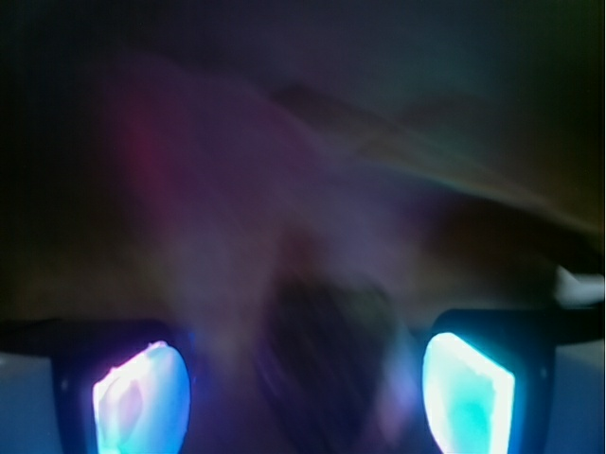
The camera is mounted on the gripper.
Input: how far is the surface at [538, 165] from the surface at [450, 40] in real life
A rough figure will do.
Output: roughly 4 cm
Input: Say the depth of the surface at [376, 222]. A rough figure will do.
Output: roughly 8 cm
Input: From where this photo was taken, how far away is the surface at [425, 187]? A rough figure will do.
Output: roughly 8 cm
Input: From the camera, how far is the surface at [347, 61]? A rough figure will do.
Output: roughly 8 cm
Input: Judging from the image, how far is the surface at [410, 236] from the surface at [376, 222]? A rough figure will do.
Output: roughly 1 cm
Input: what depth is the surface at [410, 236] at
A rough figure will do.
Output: roughly 8 cm
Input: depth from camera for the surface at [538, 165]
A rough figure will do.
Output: roughly 8 cm
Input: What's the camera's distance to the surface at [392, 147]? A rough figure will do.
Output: roughly 8 cm
